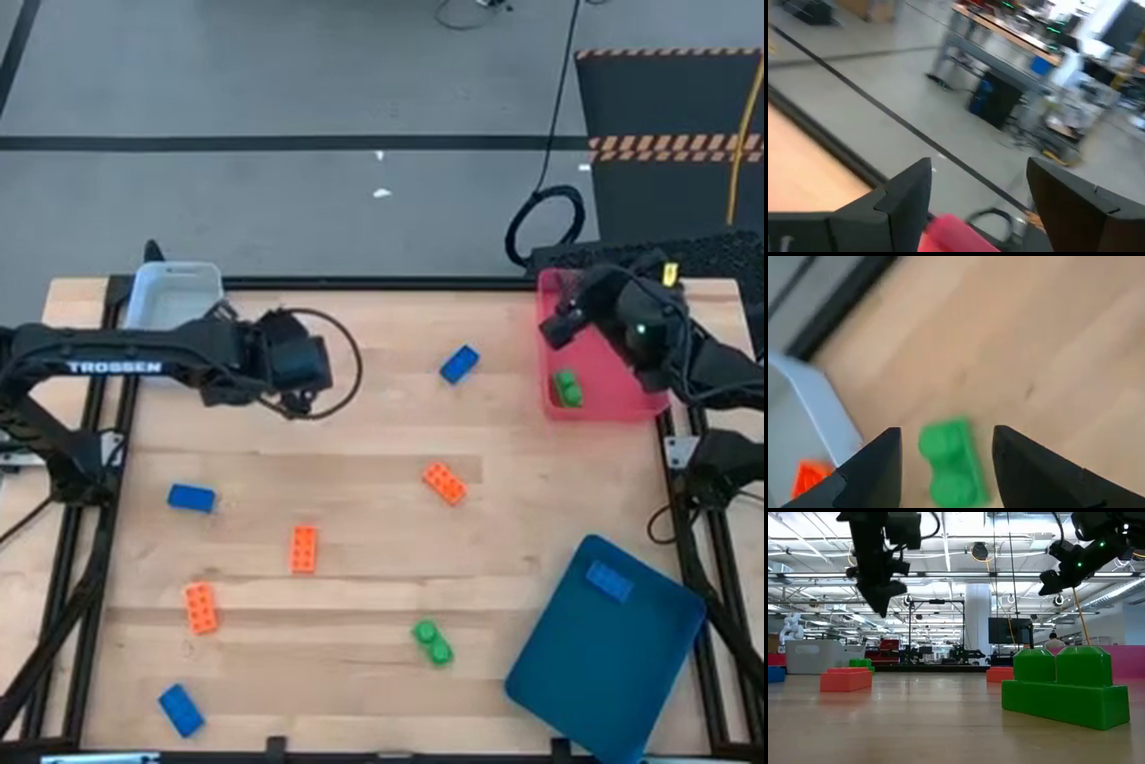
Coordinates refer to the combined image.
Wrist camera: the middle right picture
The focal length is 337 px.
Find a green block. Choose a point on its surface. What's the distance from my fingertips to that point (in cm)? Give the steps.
Where the fingertips would meet: pixel (947, 442), depth: about 11.0 cm
Green block: pixel (953, 467), depth: about 22.3 cm
Ahead = object depth - fingertip depth = 22.3 - 11.0 = 11.3 cm
Right of the fingertips: about 1.5 cm
Down from the fingertips: about 3.6 cm
Total distance = sqrt(ahead^2 + right^2 + down^2) = sqrt(11.3^2 + 1.5^2 + 3.6^2) = 12.0 cm
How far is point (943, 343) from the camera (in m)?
0.268
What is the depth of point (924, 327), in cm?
27.8
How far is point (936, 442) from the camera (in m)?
0.225
